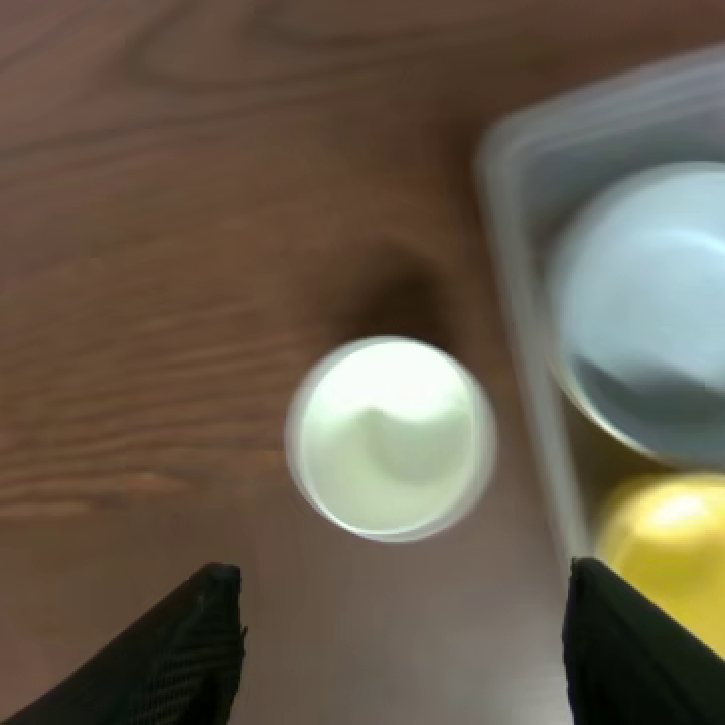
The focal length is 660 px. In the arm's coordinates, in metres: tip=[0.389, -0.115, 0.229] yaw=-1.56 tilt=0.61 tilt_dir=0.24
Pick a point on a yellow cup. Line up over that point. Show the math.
Yellow cup: at (711, 546)
Where the gripper would land: (449, 510)
Gap right in the image ≈ 0.095 m
Gap up in the image ≈ -0.012 m
Image right, in the arm's axes = (cos(yaw), sin(yaw)) = (cos(-1.56), sin(-1.56)) = (0.011, -1.000)
Image up, in the arm's axes = (-sin(yaw), cos(yaw)) = (1.000, 0.011)
Move = gap right × image right + gap up × image up = 0.095 × (0.011, -1.000) + (-0.012) × (1.000, 0.011) = (-0.011, -0.095) m
New position = tip + move = (0.389, -0.115) + (-0.011, -0.095) = (0.378, -0.210) m
Length of the move = √((-0.011)² + (-0.095)²) = 0.096 m
Lined up before moving (within 0.02 m)? 0.096 ≥ 0.02, so no
